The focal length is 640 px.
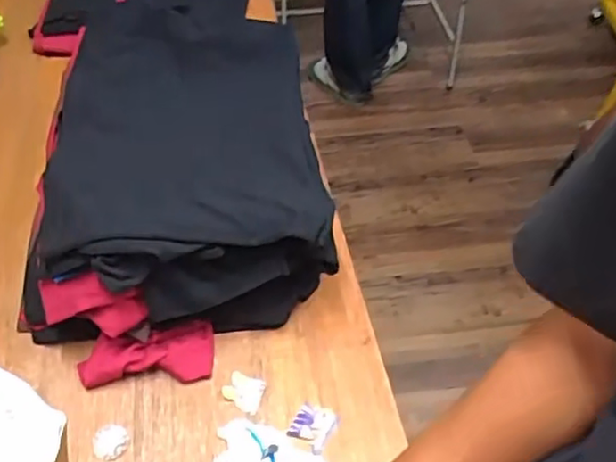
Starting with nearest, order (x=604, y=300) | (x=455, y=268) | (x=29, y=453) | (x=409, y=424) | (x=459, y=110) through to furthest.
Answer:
(x=604, y=300) → (x=29, y=453) → (x=409, y=424) → (x=455, y=268) → (x=459, y=110)

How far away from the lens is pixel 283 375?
2.544ft

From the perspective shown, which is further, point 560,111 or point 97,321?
point 560,111

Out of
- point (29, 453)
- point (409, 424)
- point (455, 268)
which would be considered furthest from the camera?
point (455, 268)

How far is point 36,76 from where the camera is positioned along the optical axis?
1.098m

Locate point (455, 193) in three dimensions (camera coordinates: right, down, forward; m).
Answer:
(0.450, -0.117, 2.073)

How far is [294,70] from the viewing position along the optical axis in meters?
0.988

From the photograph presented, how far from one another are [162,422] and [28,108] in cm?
62.6

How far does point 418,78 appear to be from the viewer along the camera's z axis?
7.989 feet

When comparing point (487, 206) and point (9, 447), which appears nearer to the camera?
point (9, 447)

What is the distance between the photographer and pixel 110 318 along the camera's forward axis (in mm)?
705

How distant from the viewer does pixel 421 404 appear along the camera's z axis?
161.7 centimetres

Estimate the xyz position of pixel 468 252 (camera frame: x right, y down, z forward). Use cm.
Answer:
(45.1, 6.1, 191.4)

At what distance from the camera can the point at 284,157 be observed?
2.784 ft

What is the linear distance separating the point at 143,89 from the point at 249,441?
487 mm

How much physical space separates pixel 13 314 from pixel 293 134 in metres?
0.446

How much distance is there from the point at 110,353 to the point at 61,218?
0.555 ft

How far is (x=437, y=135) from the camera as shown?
223.6 cm

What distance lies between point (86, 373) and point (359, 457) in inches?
12.78

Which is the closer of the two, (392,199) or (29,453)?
(29,453)

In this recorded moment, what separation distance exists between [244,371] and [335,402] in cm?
11.3

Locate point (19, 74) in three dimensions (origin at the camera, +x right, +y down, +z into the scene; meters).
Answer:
(-0.512, -0.278, 1.077)

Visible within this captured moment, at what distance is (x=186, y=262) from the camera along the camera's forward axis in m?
0.709
